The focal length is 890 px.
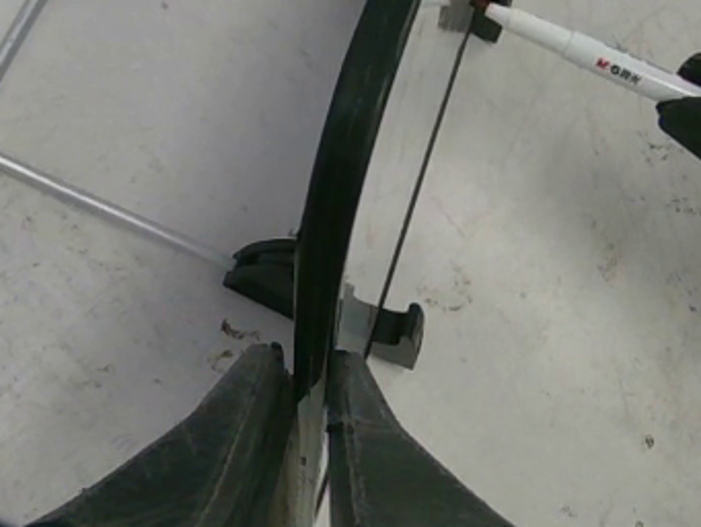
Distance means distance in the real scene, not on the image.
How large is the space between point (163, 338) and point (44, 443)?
0.163ft

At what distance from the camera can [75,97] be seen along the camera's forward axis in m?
0.299

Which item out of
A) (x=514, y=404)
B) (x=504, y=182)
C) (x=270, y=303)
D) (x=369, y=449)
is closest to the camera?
(x=369, y=449)

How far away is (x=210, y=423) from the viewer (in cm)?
10.5

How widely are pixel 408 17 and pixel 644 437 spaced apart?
314 millimetres

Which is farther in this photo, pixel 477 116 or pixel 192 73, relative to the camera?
pixel 477 116

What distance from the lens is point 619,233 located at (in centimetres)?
40.3

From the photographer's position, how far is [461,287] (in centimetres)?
35.3

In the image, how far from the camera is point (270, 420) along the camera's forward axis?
0.110 meters

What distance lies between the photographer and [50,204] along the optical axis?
284mm

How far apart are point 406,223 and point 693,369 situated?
15.6cm

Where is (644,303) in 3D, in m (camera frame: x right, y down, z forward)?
(0.131, 0.018, 0.398)

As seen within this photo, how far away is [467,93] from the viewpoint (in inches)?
15.10

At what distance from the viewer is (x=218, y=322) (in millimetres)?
300

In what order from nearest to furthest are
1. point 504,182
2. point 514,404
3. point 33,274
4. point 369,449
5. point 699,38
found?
point 369,449 < point 33,274 < point 514,404 < point 504,182 < point 699,38

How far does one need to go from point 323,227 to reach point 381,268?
0.231 m

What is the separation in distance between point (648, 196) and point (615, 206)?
24 millimetres

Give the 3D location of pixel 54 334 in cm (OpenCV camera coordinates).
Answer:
(-9.2, 2.2, 27.4)

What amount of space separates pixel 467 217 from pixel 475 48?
0.269ft

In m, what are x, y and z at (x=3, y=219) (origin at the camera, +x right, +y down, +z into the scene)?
(-0.108, -0.014, 0.276)

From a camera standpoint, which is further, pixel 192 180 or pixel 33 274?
pixel 192 180

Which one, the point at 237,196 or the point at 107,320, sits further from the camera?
the point at 237,196

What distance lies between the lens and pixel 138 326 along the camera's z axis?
0.287 meters
